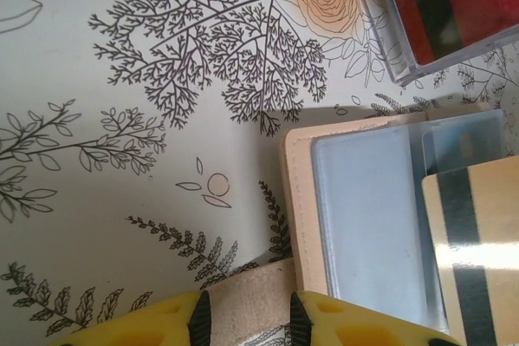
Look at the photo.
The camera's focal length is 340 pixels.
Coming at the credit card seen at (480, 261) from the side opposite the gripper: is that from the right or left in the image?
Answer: right
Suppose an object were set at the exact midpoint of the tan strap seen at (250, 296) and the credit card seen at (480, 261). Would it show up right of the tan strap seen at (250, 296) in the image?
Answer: yes
